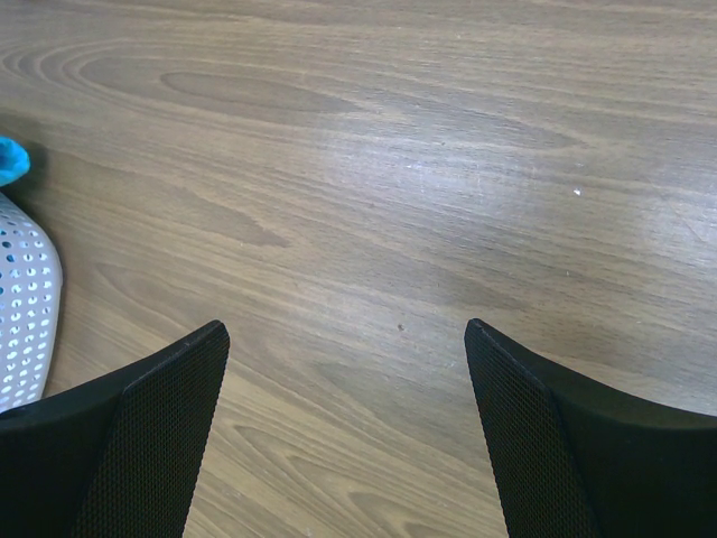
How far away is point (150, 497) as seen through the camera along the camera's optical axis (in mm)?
96

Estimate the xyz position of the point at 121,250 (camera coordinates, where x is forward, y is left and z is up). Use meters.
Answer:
(0.330, 0.182, 0.016)

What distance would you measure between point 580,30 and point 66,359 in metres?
0.440

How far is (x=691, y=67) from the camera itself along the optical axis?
0.524 ft

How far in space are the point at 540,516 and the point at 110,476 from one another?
0.278 feet

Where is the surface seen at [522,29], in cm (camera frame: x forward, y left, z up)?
(18.5, -6.9, 10.3)

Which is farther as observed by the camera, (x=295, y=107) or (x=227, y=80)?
(x=227, y=80)

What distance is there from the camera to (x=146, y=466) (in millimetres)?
94

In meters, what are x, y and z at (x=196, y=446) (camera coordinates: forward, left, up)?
(0.121, 0.046, -0.049)

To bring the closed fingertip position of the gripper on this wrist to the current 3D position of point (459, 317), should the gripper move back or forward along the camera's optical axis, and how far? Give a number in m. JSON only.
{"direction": "forward", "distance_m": 0.061}

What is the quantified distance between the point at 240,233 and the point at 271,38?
0.114 metres

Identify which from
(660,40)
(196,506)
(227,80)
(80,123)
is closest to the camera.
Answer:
(660,40)

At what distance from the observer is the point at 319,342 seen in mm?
250

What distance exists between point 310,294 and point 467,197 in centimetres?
10.2

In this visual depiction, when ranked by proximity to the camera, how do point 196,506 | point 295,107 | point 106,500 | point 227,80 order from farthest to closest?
point 196,506
point 227,80
point 295,107
point 106,500

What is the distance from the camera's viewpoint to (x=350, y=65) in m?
0.225

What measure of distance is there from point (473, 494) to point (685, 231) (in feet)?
0.495

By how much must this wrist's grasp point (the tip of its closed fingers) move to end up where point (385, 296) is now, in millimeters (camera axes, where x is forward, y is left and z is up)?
(79, -19, 7)

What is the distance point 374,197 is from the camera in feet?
0.740

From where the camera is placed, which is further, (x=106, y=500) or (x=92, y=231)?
(x=92, y=231)

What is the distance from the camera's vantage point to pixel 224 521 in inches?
11.96

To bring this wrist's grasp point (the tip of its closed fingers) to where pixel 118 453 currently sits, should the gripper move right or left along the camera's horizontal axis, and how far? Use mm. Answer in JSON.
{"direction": "left", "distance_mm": 41}

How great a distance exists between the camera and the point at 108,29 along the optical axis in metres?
0.314

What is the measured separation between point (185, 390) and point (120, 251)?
0.853 feet

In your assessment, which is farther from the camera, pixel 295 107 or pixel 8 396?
pixel 8 396

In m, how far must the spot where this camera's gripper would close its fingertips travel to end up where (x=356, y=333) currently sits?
0.090

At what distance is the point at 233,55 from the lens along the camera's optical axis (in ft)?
0.856
